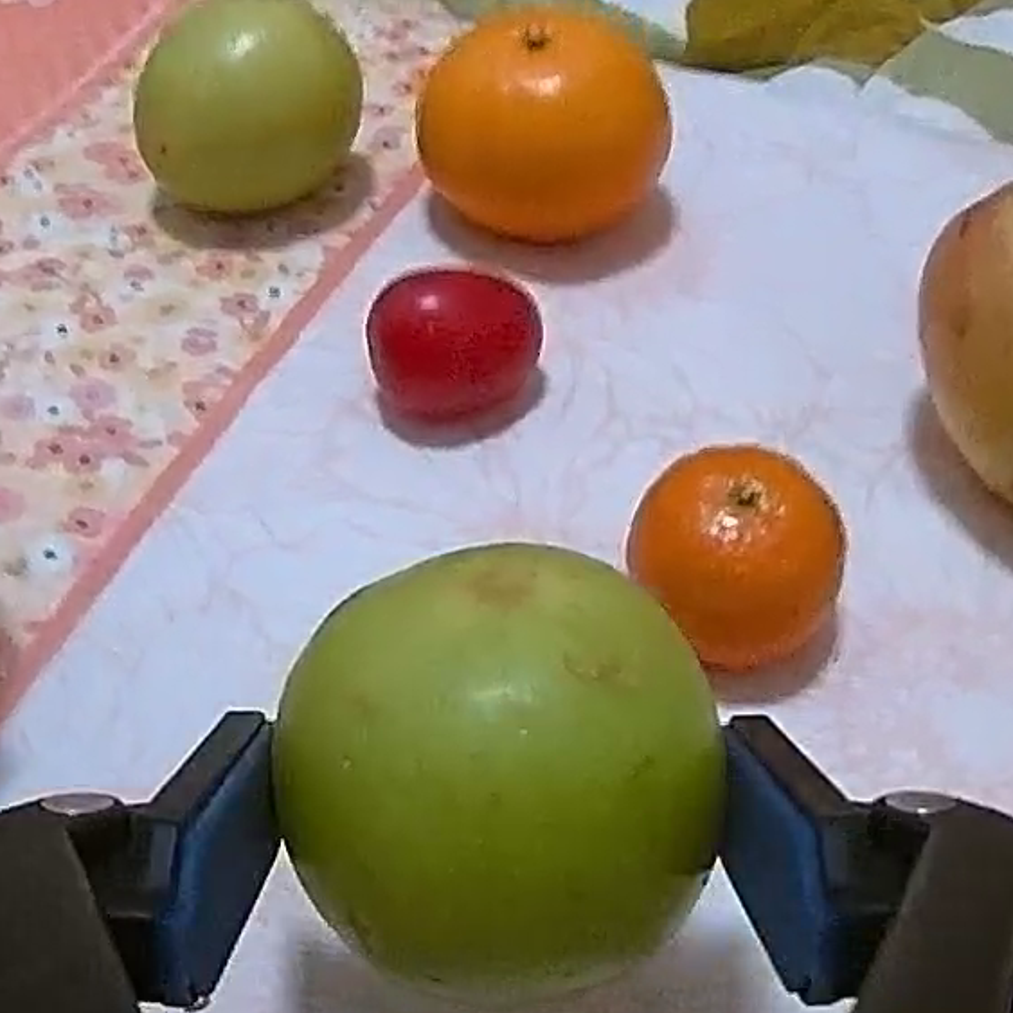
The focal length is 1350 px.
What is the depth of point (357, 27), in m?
0.396
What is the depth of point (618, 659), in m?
0.125
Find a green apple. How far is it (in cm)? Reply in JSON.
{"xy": [499, 765], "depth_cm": 11.8}
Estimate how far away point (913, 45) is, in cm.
67.2
